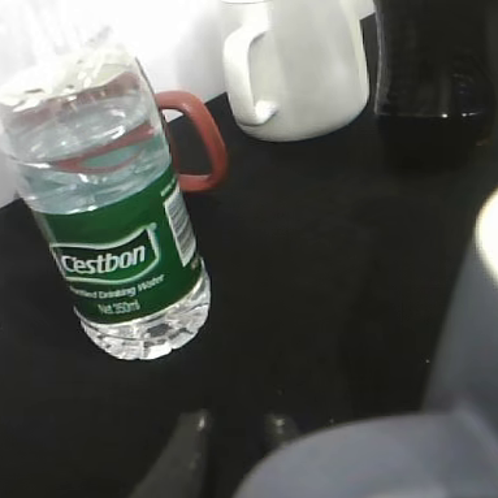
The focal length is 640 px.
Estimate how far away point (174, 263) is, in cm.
25.1
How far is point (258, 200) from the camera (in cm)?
35.2
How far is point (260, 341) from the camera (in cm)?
26.3
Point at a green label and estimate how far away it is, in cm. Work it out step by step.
Position in the image: (125, 254)
Edges: (62, 273), (191, 231)
Size in pixels = sqrt((191 - 62)**2 + (273 - 231)**2) = 136 px
Physical size ~ 5.3 cm
Depth = focal length * physical size / size in pixels = 640 * 5.3 / 136 = 24.9 cm
